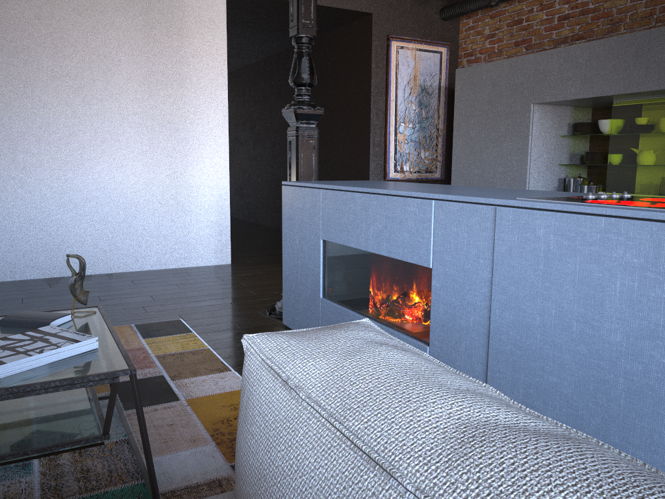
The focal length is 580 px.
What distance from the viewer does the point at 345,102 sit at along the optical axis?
632 cm

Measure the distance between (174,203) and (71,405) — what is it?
136 inches

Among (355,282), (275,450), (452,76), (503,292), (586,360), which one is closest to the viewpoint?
(275,450)

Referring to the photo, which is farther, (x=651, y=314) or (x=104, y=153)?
(x=104, y=153)

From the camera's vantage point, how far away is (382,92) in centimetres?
591

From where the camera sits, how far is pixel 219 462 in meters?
1.82

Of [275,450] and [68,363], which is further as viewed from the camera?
[68,363]

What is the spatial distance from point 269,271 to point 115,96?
193cm

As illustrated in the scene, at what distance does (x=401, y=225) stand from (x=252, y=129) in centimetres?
702

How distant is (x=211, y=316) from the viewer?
3.56m

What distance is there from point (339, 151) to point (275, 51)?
7.13ft

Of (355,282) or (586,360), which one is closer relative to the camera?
(586,360)

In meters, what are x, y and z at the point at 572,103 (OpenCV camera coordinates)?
(1.88, -1.17, 4.51)

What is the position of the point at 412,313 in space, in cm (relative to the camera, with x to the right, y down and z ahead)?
(31, 23, 225)

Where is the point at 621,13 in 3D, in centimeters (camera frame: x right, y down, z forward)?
(231, -191, 459)

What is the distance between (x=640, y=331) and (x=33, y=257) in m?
4.50

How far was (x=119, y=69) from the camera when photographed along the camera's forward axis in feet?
15.4

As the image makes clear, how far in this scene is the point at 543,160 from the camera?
15.4 feet

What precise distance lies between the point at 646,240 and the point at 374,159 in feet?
15.5

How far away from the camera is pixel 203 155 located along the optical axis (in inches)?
202

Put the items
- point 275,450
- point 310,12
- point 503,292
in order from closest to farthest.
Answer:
point 275,450, point 503,292, point 310,12

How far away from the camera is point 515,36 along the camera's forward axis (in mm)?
5557

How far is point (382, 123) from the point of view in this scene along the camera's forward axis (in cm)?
596
